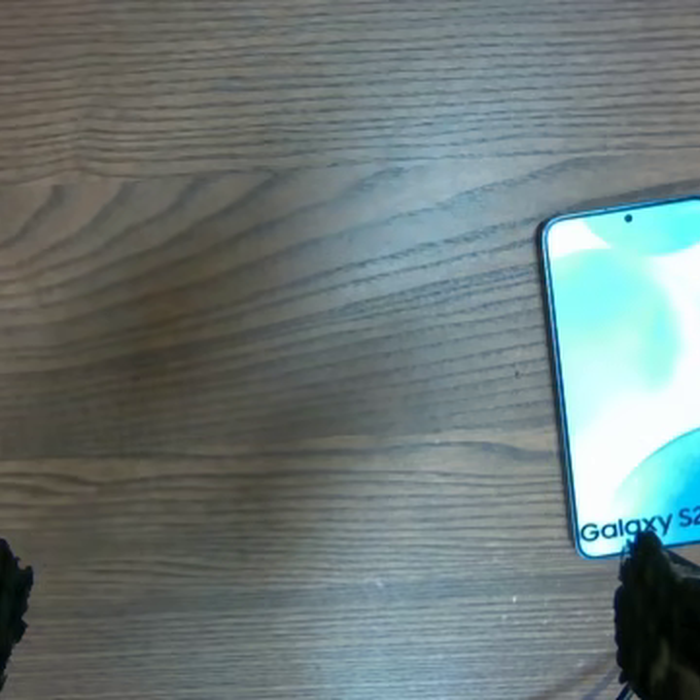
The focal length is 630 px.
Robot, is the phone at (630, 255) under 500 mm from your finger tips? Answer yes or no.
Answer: Yes.
